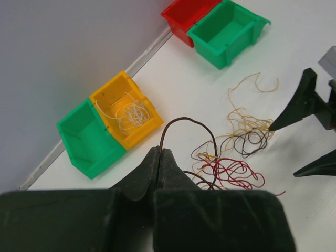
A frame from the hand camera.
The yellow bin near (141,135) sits 0.522 metres from the camera.
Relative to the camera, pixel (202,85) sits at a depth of 0.556 metres.
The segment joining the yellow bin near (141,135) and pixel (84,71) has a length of 0.246 metres.
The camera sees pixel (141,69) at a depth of 0.643 metres.
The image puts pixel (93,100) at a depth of 0.551 metres.
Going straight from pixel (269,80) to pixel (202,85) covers 0.167 metres.
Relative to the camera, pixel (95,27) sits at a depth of 0.516 metres.
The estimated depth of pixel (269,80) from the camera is 0.502 metres.
